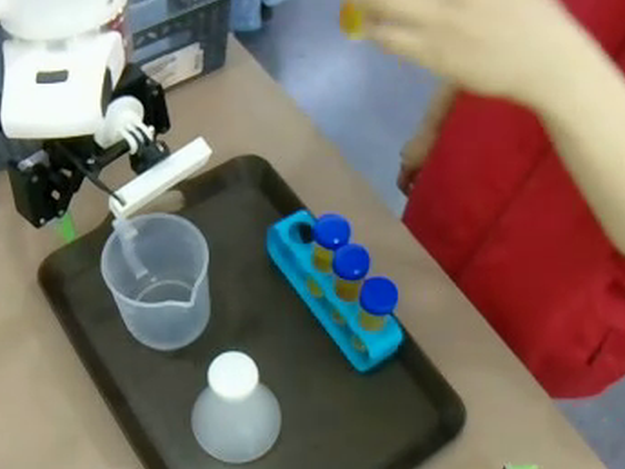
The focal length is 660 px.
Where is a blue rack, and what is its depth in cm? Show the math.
Position in the image: (366, 349)
Opposite edges: (280, 221), (386, 358)
Size in the image = √((386 − 280)² + (358 − 221)²) = 173 px
True size ≈ 17.2 cm
Distance = focal length × true size ÷ size in the image = 660 × 17.2 ÷ 173 = 65.6 cm
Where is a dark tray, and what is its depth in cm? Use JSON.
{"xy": [357, 431], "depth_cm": 63.0}
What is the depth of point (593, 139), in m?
0.35
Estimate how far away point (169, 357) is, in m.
0.65
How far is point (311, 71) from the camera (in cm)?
209.2
